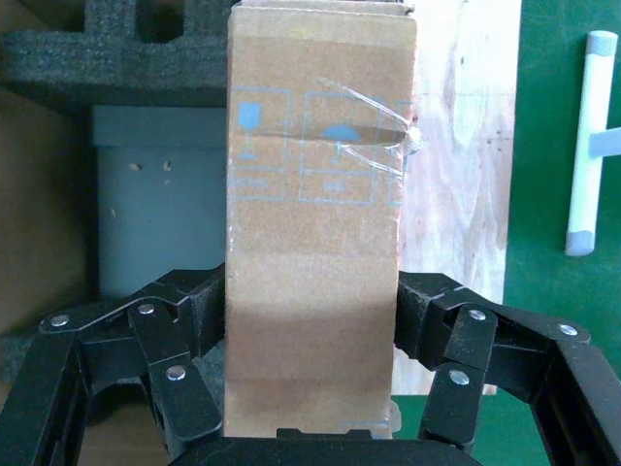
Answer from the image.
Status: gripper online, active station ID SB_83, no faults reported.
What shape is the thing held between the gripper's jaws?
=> It is a long rectangular block shape.
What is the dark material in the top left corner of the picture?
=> It looks like a piece of dark grey packing foam with cut-out notches.
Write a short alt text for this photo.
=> A black two-jaw gripper holds a brown cardboard box above a green surface, with a board and dark foam nearby.
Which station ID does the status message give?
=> The active station ID is SB_83.
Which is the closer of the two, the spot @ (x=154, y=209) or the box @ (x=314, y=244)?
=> the box
